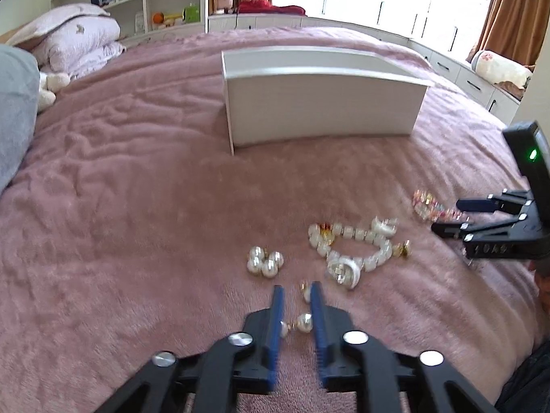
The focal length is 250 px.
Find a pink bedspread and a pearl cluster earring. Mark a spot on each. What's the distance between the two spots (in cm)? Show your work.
Pink bedspread: pixel (121, 236), depth ≈ 19.2 cm
Pearl cluster earring: pixel (264, 263), depth ≈ 17.8 cm
Difference in the image plane ≈ 14.2 cm
Depth difference = 19.2 - 17.8 = 1.4 cm
Total distance = sqrt(difference in the image plane^2 + depth difference^2) = sqrt(14.2^2 + 1.4^2) = 14.3 cm
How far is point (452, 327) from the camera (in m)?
0.144
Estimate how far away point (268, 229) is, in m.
0.210
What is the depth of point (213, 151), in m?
0.287
